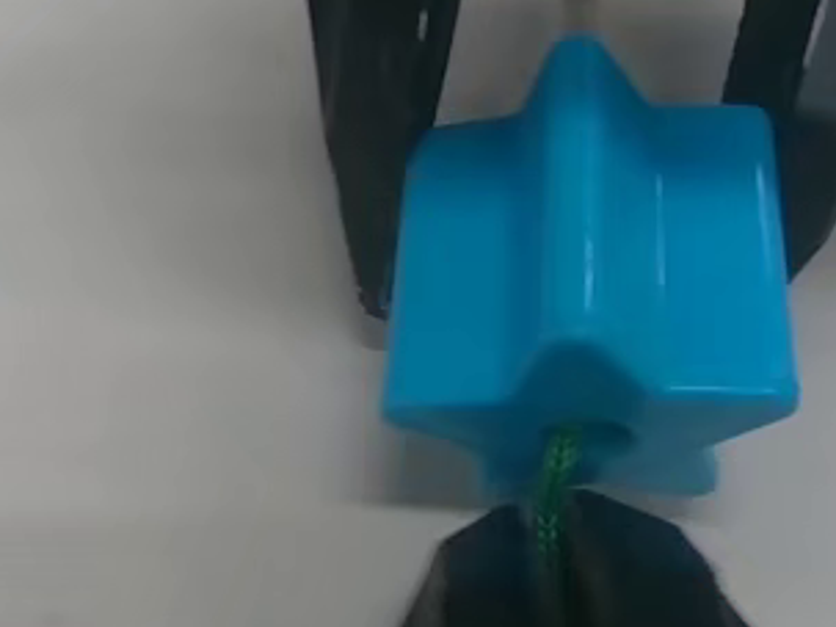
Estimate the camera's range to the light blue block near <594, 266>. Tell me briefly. The light blue block near <594, 266> sits 8.0cm from the camera.
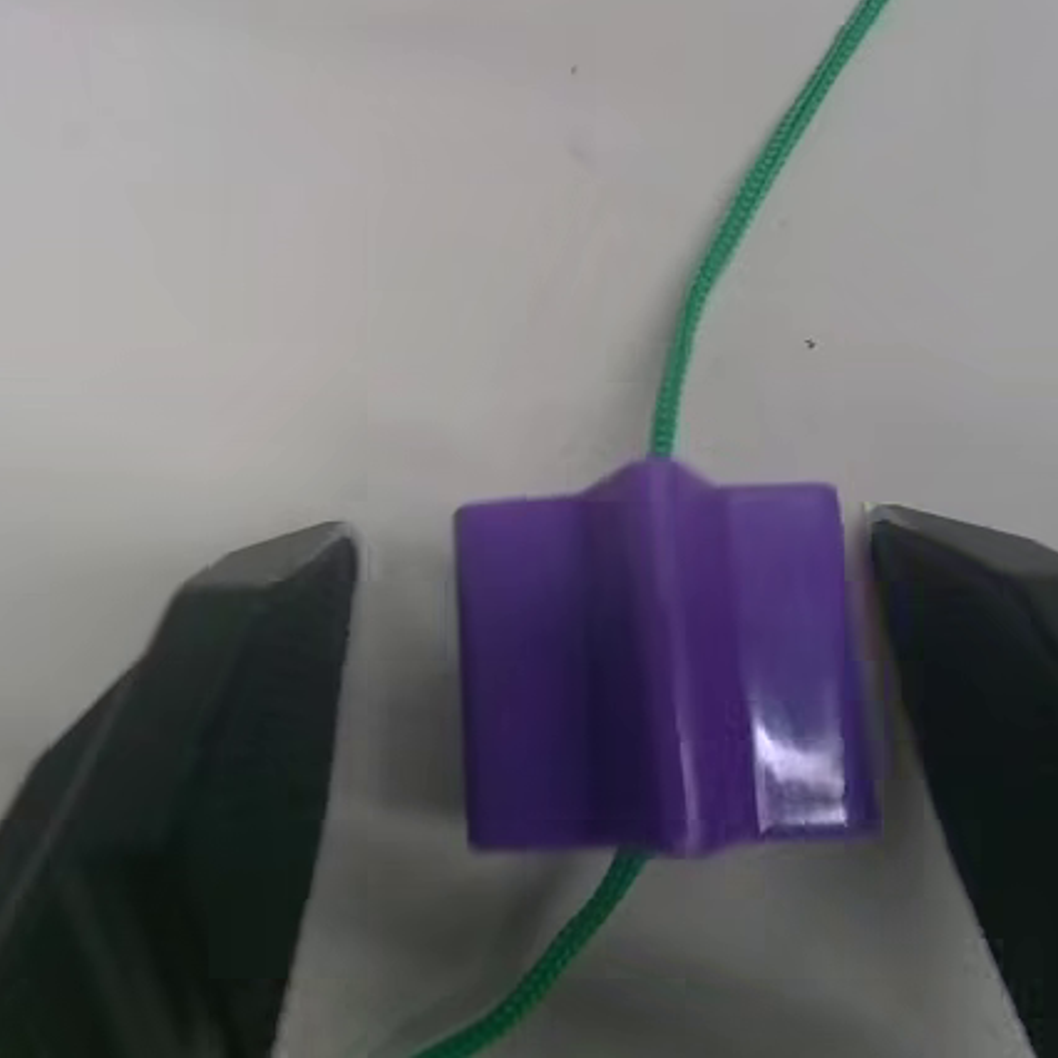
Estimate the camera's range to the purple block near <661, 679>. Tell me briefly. The purple block near <661, 679> sits 6.9cm from the camera.
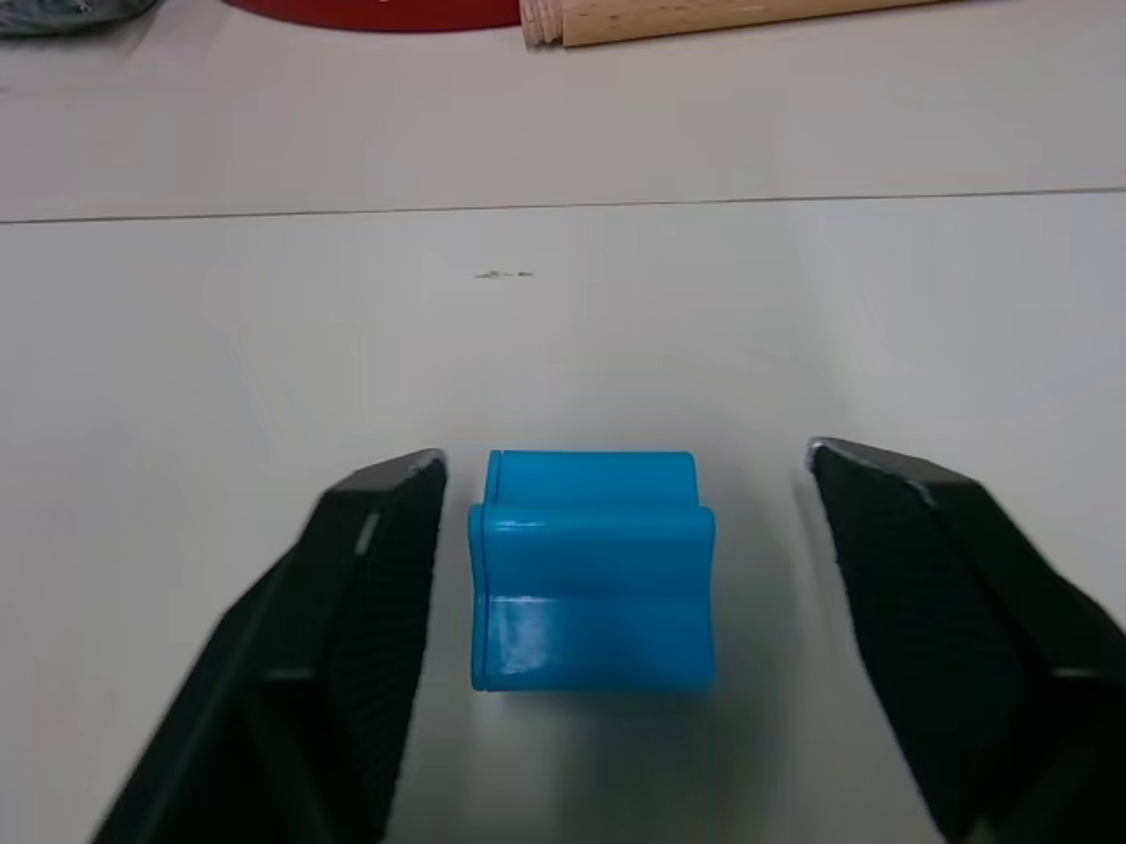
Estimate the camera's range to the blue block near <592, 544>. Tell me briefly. The blue block near <592, 544> sits 8.5cm from the camera.
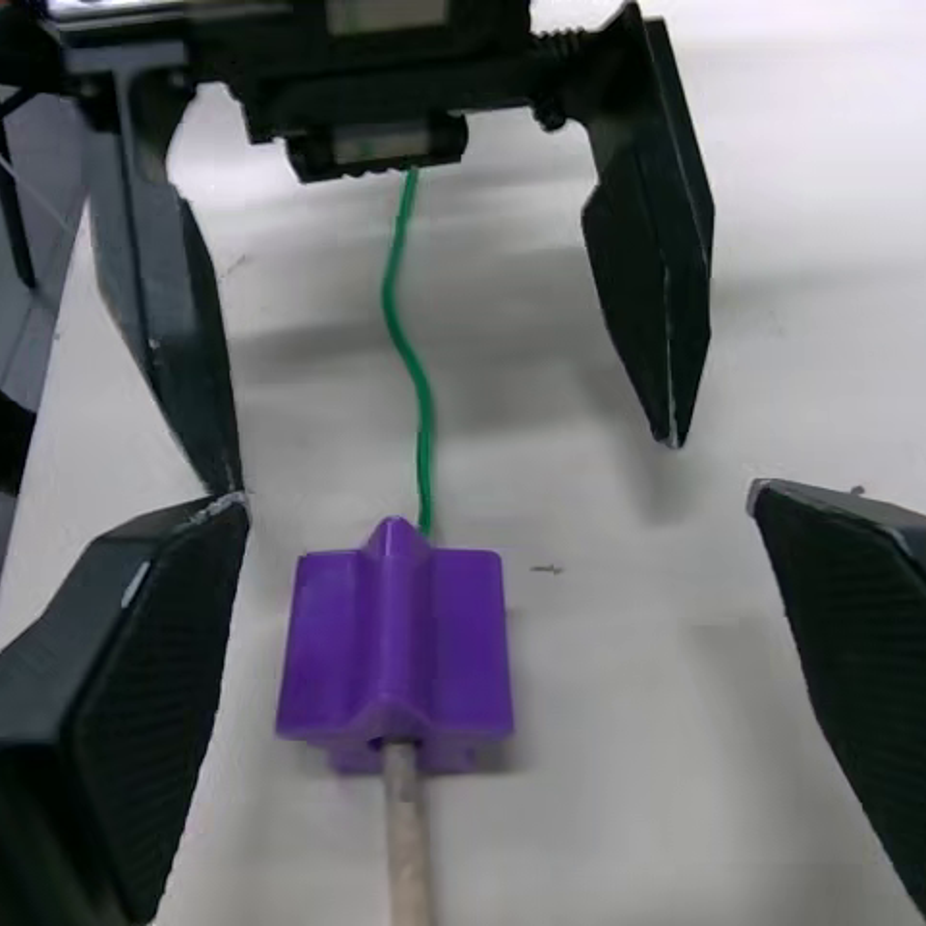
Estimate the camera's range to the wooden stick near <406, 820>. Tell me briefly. The wooden stick near <406, 820> sits 10.9cm from the camera.
